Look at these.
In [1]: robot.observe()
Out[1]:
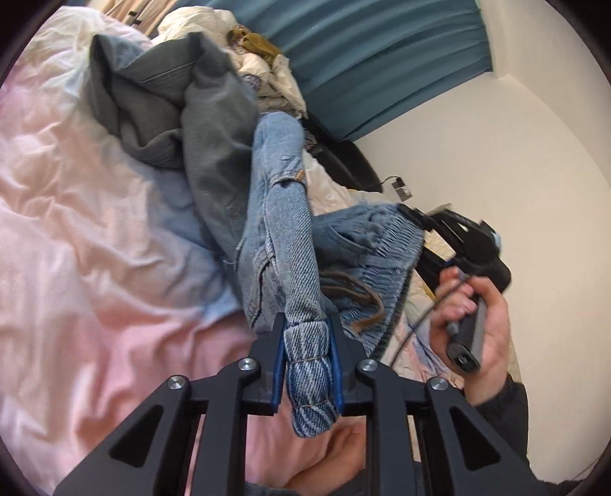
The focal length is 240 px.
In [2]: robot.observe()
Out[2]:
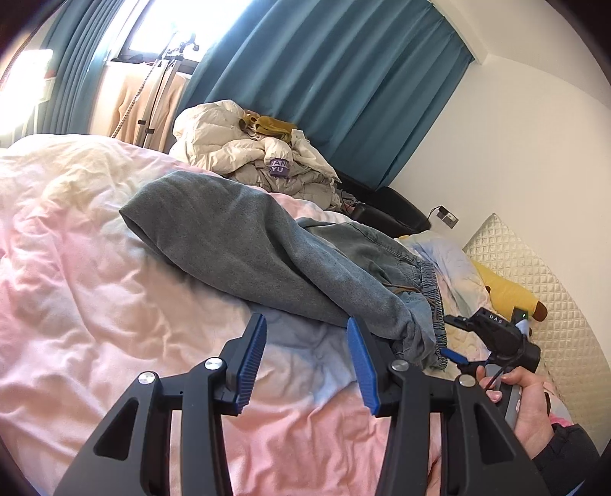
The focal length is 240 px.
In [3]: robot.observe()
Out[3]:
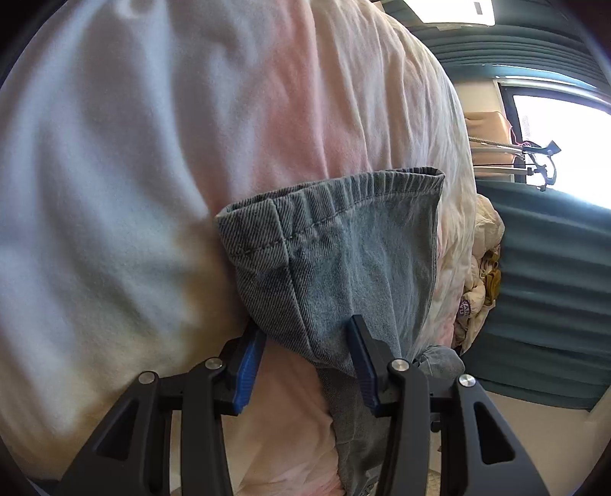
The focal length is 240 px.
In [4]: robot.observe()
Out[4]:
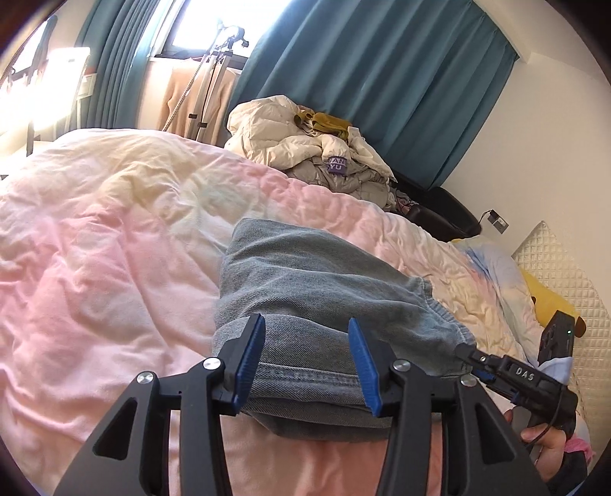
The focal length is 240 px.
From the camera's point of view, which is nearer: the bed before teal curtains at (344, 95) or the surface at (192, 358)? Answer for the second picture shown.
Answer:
surface at (192, 358)
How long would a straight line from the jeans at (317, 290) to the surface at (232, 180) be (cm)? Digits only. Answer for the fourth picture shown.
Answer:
30.5
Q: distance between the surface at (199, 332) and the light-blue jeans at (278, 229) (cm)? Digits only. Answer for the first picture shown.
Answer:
12.5
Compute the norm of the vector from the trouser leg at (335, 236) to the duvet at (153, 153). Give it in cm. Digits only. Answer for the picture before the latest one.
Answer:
8.3
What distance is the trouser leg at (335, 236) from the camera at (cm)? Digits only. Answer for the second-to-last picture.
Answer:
10.7
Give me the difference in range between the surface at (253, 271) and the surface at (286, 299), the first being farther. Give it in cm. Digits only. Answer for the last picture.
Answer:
2.8
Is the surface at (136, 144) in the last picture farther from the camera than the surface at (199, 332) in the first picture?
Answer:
yes
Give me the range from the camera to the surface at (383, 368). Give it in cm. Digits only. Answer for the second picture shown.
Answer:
8.3
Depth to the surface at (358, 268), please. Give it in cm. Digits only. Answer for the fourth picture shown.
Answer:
27.7
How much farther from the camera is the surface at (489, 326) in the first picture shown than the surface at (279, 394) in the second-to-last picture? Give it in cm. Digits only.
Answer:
4.6
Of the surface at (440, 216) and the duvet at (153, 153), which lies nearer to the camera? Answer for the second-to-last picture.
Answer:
duvet at (153, 153)
